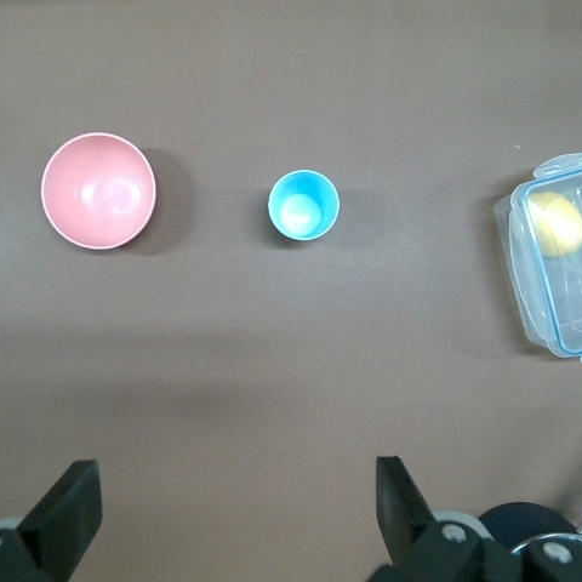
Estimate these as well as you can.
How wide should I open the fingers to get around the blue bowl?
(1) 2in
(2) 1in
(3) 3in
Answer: 3
